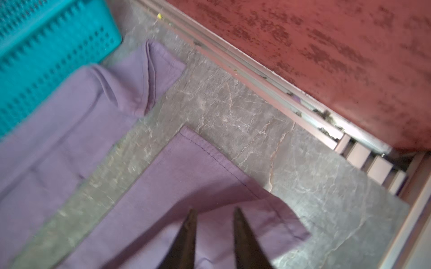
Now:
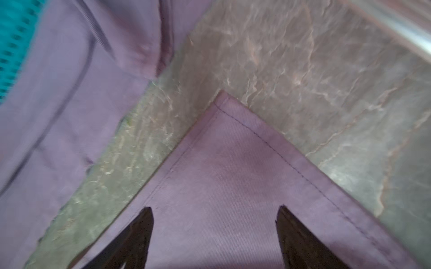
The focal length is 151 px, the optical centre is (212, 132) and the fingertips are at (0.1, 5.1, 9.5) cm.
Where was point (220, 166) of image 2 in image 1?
[182, 171]
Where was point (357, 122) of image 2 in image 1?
[255, 140]
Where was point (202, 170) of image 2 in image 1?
[170, 175]
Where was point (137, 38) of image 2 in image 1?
[133, 94]
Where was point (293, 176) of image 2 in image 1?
[224, 173]
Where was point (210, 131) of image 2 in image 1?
[176, 149]
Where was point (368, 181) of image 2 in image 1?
[263, 172]
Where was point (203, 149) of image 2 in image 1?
[171, 161]
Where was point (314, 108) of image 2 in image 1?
[234, 133]
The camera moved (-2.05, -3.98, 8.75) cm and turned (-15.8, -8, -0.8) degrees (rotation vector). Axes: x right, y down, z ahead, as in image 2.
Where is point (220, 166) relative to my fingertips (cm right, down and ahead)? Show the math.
Match in image 1: (182, 171)
Lens distortion: small
With the camera's turn undone = (182, 171) rotated by (15.8, 8, 0.8) degrees = (204, 128)
Disparity in y = 128 − 166 = -38 px
Pixels from centre = 128 − 132 = -4 px
Depth = (focal length × move down − pixels from centre × move ahead) / disparity = (151 × (-3.98) − (-4) × 8.75) / (-38) = (-600.98 − (-35)) / (-38) = -565.98 / (-38) = 14.9 cm
Right of the camera ≈ 0.8 cm
Down from the camera ≈ 3.1 cm
Offset = (right, down, depth) − fingertips = (0.8, 3.1, 14.9) − (0.1, 5.1, 9.5) = (0.7, -2.0, 5.4) cm
Between the fingers? no
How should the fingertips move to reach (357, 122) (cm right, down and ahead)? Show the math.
Match in image 1: (255, 140)
Lens distortion: small
With the camera's turn undone = (255, 140) rotated by (15.8, 8, 0.8) degrees = (281, 98)
Disparity in x = 281 − 357 = -76 px
Pixels from centre = 281 − 212 = 69 px
Depth = (focal length × move right − pixels from centre × move ahead) / disparity = (151 × (-2.05) − 69 × 8.75) / (-76) = (-309.55 − 603.75) / (-76) = -913.3 / (-76) = 12.0 cm
Right of the camera = (x − centre x) × depth / focal length = (357 − 212) × 12.0 / 151 = 11.5 cm
Down from the camera = (y − centre y) × depth / focal length = (122 − 132) × 12.0 / 151 = -0.8 cm
Offset = (right, down, depth) − fingertips = (11.5, -0.8, 12.0) − (0.1, 5.1, 9.5) = (11.4, -5.9, 2.5) cm
Between the fingers? no
